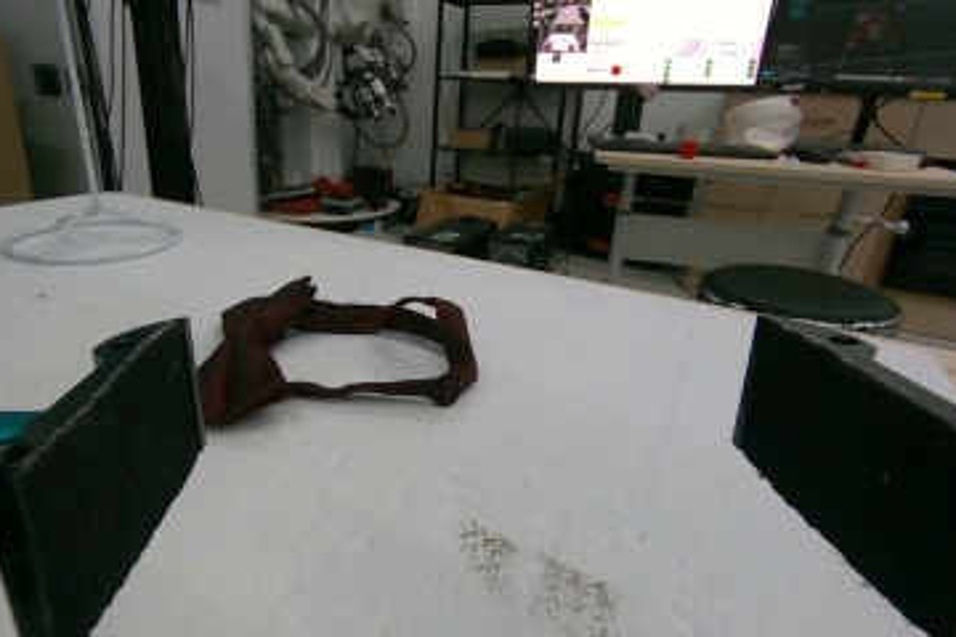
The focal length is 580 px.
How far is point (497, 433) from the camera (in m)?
0.24
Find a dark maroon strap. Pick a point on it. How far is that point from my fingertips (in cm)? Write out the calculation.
Where the fingertips would meet: pixel (451, 351), depth ≈ 11.2 cm
Dark maroon strap: pixel (242, 383), depth ≈ 24.1 cm
Forward = object depth - fingertip depth = 24.1 - 11.2 = 12.9 cm
Right of the fingertips ≈ -7.7 cm
Down from the fingertips ≈ 2.1 cm
Distance = sqrt(forward^2 + right^2 + down^2) = sqrt(12.9^2 + (-7.7)^2 + 2.1^2) = 15.2 cm
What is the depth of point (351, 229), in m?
3.17
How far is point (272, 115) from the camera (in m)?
2.99
